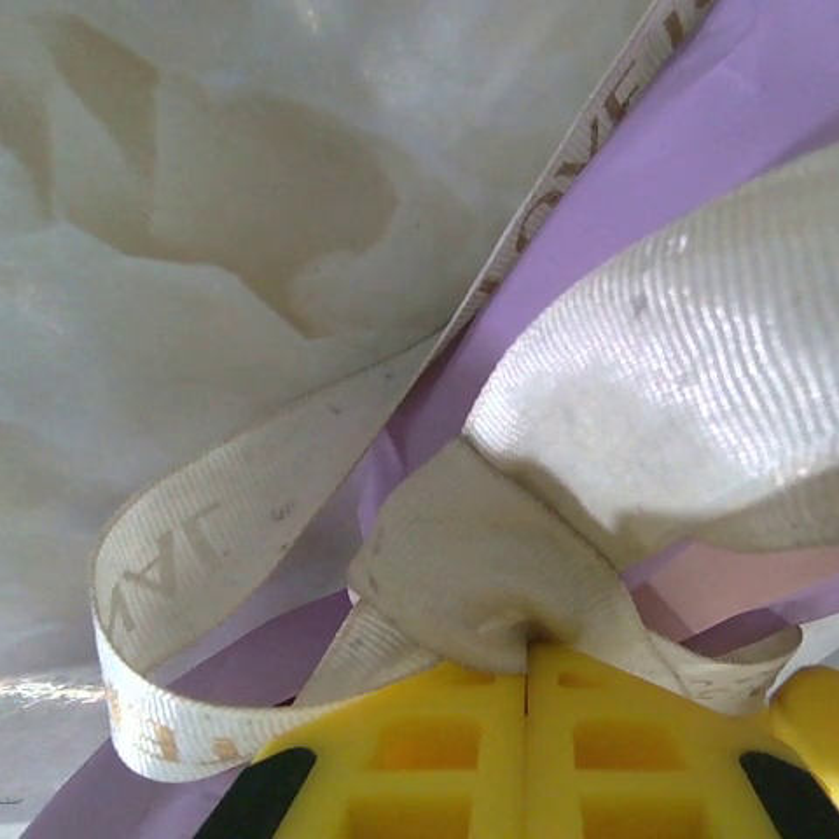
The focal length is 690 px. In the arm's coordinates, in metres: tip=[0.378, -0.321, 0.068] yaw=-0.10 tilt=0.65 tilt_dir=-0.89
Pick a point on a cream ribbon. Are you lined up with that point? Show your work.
Cream ribbon: at (759, 367)
Going straight down, the gripper lands at: (396, 428)
Gap right in the image: about 0.024 m
Gap up in the image: about 0.050 m
Image right, in the arm's axes = (cos(yaw), sin(yaw)) = (cos(-0.10), sin(-0.10)) = (0.995, -0.100)
Image up, in the arm's axes = (-sin(yaw), cos(yaw)) = (0.100, 0.995)
Move = gap right * image right + gap up * image up = 0.024 * (0.995, -0.100) + 0.050 * (0.100, 0.995) = (0.029, 0.047) m
Target = tip + move = (0.378, -0.321) + (0.029, 0.047) = (0.407, -0.274) m
Length of the move = sqrt(0.029^2 + 0.047^2) = 0.055 m
Lined up (within 0.02 m)? 0.055 >= 0.02, so no
